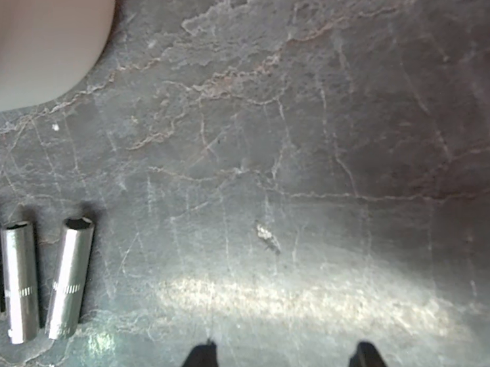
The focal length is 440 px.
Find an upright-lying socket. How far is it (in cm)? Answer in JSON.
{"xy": [19, 233], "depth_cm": 18.3}
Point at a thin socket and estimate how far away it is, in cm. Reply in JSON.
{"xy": [76, 241], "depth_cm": 17.2}
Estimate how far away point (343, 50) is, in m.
0.14
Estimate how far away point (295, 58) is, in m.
0.15
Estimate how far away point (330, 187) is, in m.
0.15
